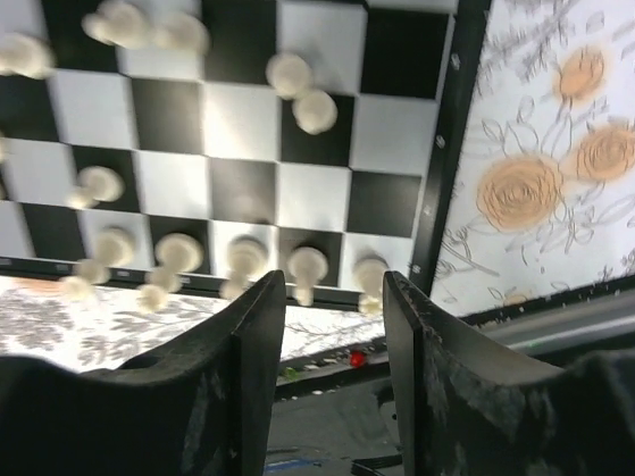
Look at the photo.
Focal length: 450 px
### my fingertips and the white pawn @ (315,109): how far apart?
0.068 metres

### How far apart are the fingertips and the board @ (211,155)?
0.085 metres

### Tell me the sideways distance I'd have to cover to line up with the cream-white pawn @ (307,262).
left by 0.012 metres

### Along the gripper's pointing direction, would the cream-white pawn @ (307,262) lie beyond a 0.017 metres advance?
yes

